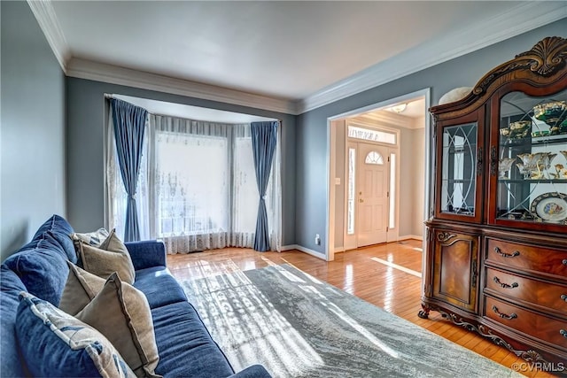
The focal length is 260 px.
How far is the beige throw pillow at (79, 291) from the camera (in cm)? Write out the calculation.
Edge pixels: (86, 271), (66, 313)
Real size ≈ 20.9 cm
Apparent size = √((86 − 66)² + (313 − 271)²) = 47 px
Distance from the camera = focal length × real size / apparent size = 260 × 20.9 / 47 = 115.6 cm
